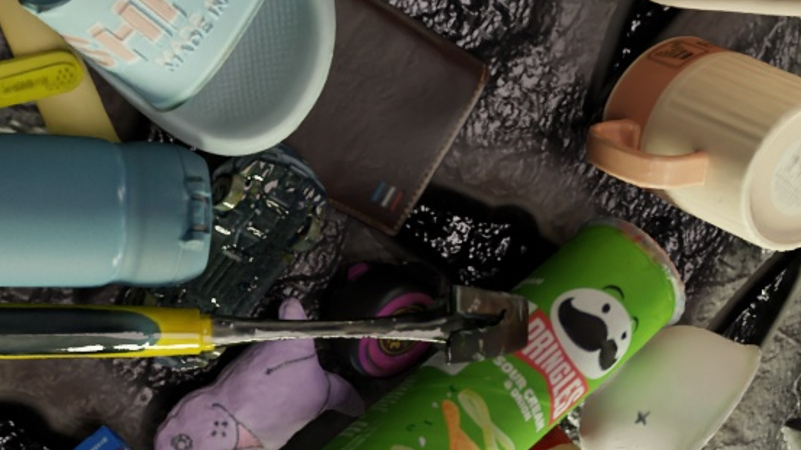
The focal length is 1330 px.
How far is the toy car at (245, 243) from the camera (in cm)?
62.3
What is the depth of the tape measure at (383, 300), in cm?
67.6
